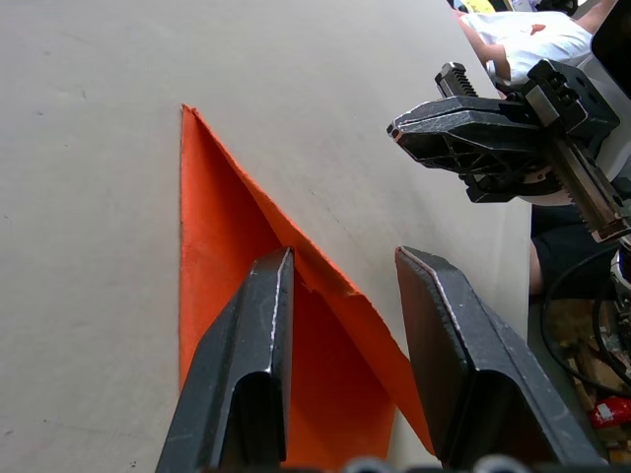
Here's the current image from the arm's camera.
Prompt: How far into the scene is the point at (x=461, y=105), counting from the camera? Answer in inches.
Response: 6.1

Prompt: camera to the point at (x=318, y=101) distance pls
Answer in inches.
Response: 8.1

Prompt: How much distance separates the camera from the point at (x=69, y=103)? Answer in inches.
Response: 4.3

Prompt: For the log: distance between the point at (x=338, y=153) and the point at (x=69, y=103)? Answer in inches.
Response: 4.8

Prompt: Is the point at (x=301, y=112) nearer the camera than the point at (x=66, y=448), or is it the reverse?
Response: point at (x=66, y=448)

Prompt: Using depth, how far is the point at (x=461, y=105) from the point at (x=301, y=112)? Answer in inches.
Response: 3.0

Prompt: Compared with the point at (x=510, y=293), is the point at (x=338, y=153) closer to the camera?
Response: Yes.

